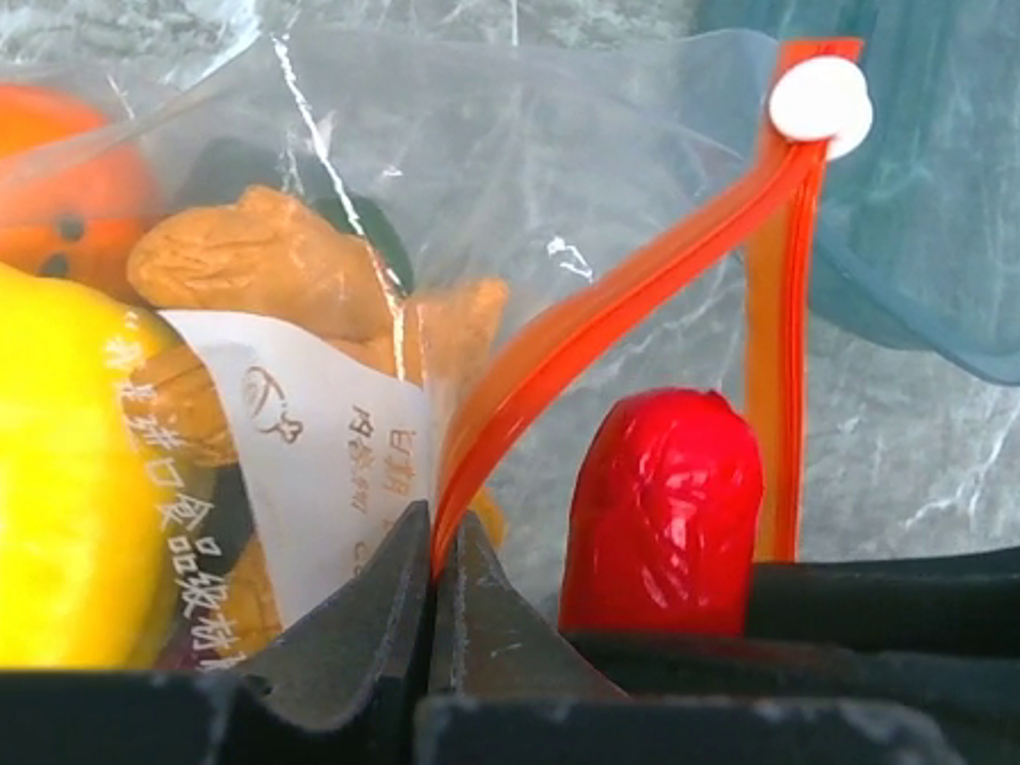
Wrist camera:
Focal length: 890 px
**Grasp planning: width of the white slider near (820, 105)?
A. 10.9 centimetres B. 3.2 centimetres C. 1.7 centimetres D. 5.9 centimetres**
C

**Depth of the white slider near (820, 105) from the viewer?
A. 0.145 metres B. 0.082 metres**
A

